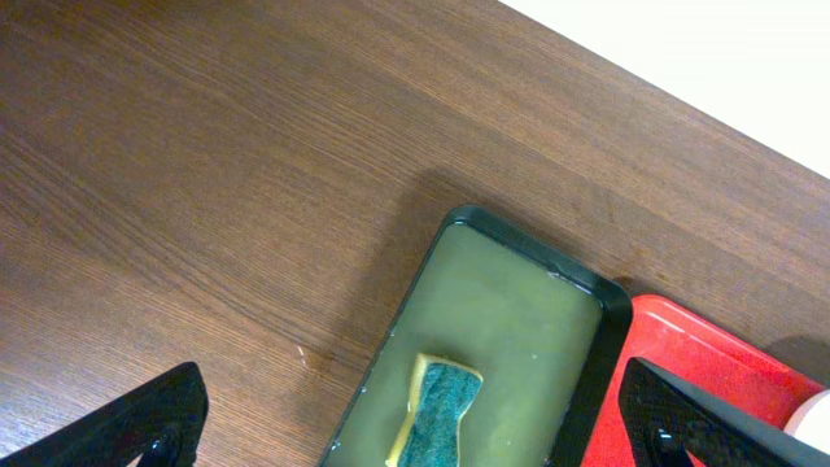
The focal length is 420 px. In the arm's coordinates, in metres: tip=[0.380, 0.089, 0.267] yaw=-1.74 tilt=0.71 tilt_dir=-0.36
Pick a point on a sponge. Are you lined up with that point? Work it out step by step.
Sponge: at (445, 387)
Where the gripper would land if lowered vertically: (362, 348)
Offset right in the image ≈ 0.067 m
Offset up in the image ≈ -0.029 m
Image right, in the arm's axes = (cos(yaw), sin(yaw)) = (cos(-1.74), sin(-1.74)) = (-0.168, -0.986)
Image up, in the arm's axes = (-sin(yaw), cos(yaw)) = (0.986, -0.168)
Move = offset right × image right + offset up × image up = 0.067 × (-0.168, -0.986) + (-0.029) × (0.986, -0.168) = (-0.040, -0.061) m
Goal = tip + move = (0.380, 0.089) + (-0.040, -0.061) = (0.340, 0.028) m
Length of the move = √((-0.040)² + (-0.061)²) = 0.073 m
Lined up (within 0.02 m)? 0.073 ≥ 0.02, so no
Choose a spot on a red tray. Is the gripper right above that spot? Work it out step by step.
Red tray: at (672, 337)
Where the gripper would land if lowered vertically: (362, 348)
Offset right in the image ≈ 0.302 m
Offset up in the image ≈ 0.010 m
Image right, in the arm's axes = (cos(yaw), sin(yaw)) = (cos(-1.74), sin(-1.74)) = (-0.168, -0.986)
Image up, in the arm's axes = (-sin(yaw), cos(yaw)) = (0.986, -0.168)
Move = offset right × image right + offset up × image up = 0.302 × (-0.168, -0.986) + 0.010 × (0.986, -0.168) = (-0.041, -0.299) m
Goal = tip + move = (0.380, 0.089) + (-0.041, -0.299) = (0.339, -0.210) m
Length of the move = √((-0.041)² + (-0.299)²) = 0.302 m
Lined up (within 0.02 m)? 0.302 ≥ 0.02, so no
